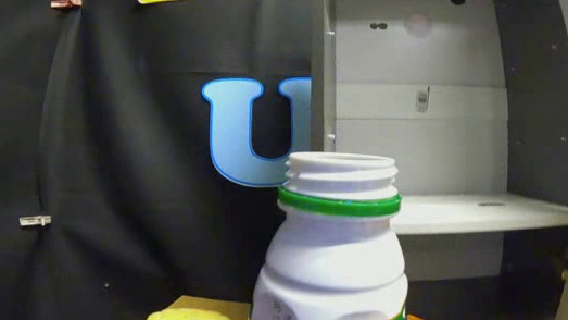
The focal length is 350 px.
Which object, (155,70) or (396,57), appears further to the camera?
(155,70)

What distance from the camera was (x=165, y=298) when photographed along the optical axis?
2.892ft

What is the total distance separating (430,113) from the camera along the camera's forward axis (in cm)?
62.6

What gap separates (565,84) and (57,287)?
1.342 meters

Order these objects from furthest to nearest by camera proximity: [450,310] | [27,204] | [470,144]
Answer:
[27,204] > [470,144] > [450,310]

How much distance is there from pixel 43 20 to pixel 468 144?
1202 mm

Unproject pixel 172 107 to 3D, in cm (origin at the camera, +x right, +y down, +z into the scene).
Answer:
(-29.9, -15.7, 88.0)

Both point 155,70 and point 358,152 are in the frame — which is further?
point 155,70

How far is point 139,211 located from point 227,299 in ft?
1.178

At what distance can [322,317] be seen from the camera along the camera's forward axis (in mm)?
89

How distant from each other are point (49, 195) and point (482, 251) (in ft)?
3.681

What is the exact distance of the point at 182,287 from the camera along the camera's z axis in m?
0.885

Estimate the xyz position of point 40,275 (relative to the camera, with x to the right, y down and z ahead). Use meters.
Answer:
(-0.735, 0.382, 0.794)

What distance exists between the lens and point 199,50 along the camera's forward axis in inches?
34.52

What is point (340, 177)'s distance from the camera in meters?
0.095

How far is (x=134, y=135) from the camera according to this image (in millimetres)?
884

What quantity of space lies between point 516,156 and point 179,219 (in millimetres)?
808

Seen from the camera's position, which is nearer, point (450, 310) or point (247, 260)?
point (450, 310)

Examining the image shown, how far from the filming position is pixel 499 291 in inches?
20.15

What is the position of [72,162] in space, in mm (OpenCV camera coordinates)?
(-624, 10, 885)

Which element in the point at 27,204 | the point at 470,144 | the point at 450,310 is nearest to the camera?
the point at 450,310

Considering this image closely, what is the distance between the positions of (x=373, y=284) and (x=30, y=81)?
1070 mm

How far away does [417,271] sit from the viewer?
0.621 m
